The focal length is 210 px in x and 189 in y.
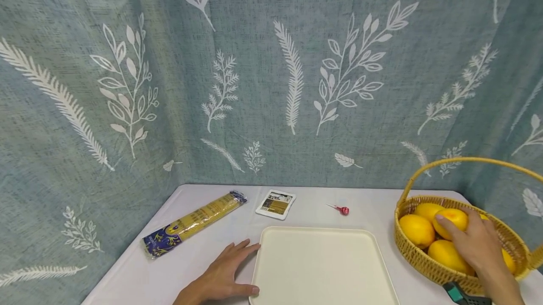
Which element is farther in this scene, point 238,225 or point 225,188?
point 225,188

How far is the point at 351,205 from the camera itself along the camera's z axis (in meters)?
0.678

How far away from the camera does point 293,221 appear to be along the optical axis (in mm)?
610

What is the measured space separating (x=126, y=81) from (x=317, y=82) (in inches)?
17.13

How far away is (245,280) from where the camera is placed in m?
0.466

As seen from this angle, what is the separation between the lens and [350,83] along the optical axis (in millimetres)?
548

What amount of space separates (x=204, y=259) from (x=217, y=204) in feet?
0.573

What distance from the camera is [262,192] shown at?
732 millimetres

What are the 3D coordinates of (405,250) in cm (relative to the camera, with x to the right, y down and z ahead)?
(29.6, 26.0, 49.6)

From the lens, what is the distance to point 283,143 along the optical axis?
2.141 ft

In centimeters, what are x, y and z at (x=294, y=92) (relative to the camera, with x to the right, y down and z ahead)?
(3.6, -17.6, 55.8)

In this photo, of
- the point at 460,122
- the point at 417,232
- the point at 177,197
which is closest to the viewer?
the point at 417,232

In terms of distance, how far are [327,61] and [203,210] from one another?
57.5 cm

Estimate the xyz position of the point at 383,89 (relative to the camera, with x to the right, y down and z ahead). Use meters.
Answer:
(0.267, -0.180, 0.547)

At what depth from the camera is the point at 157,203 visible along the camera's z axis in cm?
67.0

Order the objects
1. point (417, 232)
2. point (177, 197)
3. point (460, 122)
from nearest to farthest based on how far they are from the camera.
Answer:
point (417, 232), point (460, 122), point (177, 197)

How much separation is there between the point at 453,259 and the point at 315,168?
0.406 m

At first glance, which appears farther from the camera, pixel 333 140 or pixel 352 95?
pixel 333 140

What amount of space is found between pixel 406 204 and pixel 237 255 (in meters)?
0.468

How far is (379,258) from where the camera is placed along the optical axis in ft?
1.626

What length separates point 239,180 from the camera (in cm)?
75.8

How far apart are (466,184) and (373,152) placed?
0.349 metres

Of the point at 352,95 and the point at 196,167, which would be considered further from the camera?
the point at 196,167
